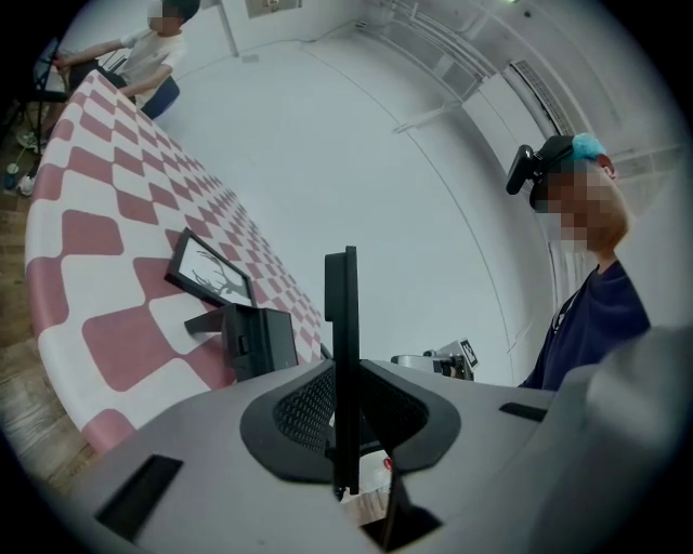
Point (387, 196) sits 1.018 m from the camera.
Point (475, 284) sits 1.146 m from the camera.
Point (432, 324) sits 1.110 m from the camera.
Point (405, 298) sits 1.070 m from the camera.
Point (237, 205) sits 0.793 m from the camera.
